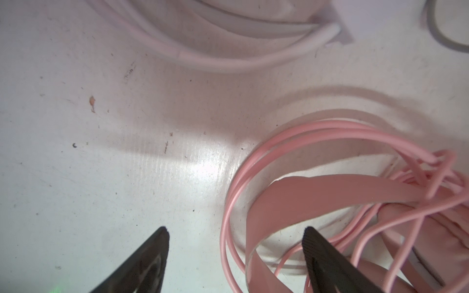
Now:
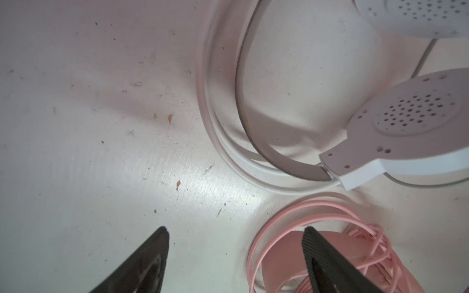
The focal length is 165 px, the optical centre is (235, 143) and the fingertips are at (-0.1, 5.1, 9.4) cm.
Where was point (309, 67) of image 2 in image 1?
out of view
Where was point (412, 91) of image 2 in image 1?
out of view
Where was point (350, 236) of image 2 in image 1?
[392, 180]
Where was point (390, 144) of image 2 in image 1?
out of view
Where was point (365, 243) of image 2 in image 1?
[418, 187]
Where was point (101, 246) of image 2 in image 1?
[24, 195]
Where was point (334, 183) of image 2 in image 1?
[329, 29]
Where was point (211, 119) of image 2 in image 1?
out of view
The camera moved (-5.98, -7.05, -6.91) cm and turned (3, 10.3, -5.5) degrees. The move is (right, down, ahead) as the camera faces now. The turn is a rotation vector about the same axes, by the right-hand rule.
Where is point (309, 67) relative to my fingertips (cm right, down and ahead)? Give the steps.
Match in image 1: out of view, so can't triangulate
Depth ≈ 16.1 cm
Right of the camera ≈ 7.3 cm
Down from the camera ≈ -7.0 cm
From the fingertips = (right, down, depth) − fingertips = (7.3, -7.0, 16.1) − (-0.1, 5.1, 9.4) = (7.4, -12.1, 6.7) cm
Between the fingers? no
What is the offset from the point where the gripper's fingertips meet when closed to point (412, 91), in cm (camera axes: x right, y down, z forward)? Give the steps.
Match in image 1: out of view, so can't triangulate
Depth ≈ 14.8 cm
Right of the camera ≈ 16.0 cm
Down from the camera ≈ -4.4 cm
From the fingertips = (right, down, depth) − fingertips = (16.0, -4.4, 14.8) − (-0.1, 5.1, 9.4) = (16.1, -9.5, 5.4) cm
Between the fingers? no
